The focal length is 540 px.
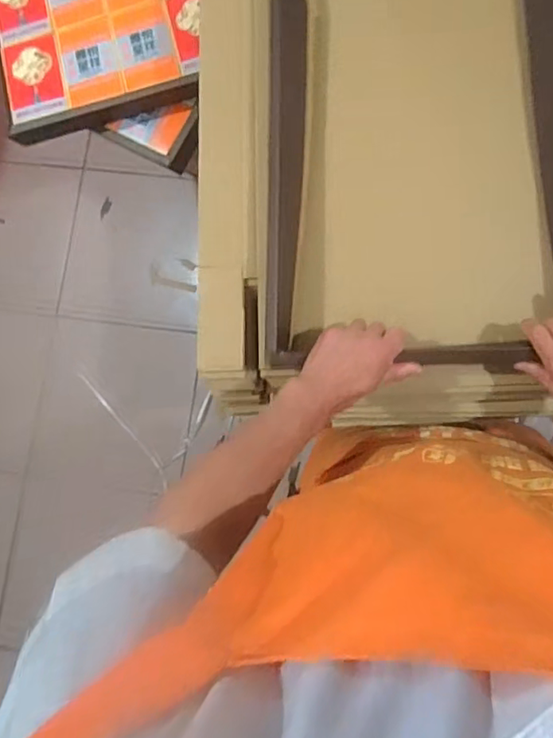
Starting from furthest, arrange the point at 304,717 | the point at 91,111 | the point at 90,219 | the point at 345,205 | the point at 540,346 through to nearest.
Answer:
the point at 90,219 > the point at 91,111 > the point at 345,205 > the point at 540,346 > the point at 304,717

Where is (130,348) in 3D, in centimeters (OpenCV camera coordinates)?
(-39.6, -7.9, 161.2)

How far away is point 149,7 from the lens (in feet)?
2.940

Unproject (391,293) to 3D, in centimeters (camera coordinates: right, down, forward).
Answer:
(13.9, -9.3, 62.4)

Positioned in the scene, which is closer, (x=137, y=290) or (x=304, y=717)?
(x=304, y=717)

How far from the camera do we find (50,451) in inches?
65.89

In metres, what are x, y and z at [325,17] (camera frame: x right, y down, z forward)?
(0.058, -0.433, 0.592)

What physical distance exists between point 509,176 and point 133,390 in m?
1.272

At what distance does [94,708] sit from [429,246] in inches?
20.47

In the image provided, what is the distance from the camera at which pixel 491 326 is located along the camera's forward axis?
588 millimetres

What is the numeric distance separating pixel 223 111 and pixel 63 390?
120.1 centimetres

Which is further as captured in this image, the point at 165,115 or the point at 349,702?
the point at 165,115

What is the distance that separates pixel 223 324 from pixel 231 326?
0.42 inches

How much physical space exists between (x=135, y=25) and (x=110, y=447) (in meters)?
1.097

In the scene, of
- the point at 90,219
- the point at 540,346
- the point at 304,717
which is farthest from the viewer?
the point at 90,219

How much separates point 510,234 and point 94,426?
1.334 metres

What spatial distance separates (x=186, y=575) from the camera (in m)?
0.328

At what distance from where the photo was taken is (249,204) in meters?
0.638

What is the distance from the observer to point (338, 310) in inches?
24.67

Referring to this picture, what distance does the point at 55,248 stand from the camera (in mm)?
1598

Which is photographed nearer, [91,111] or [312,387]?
[312,387]

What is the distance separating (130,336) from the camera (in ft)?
5.267

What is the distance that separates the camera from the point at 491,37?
553 millimetres
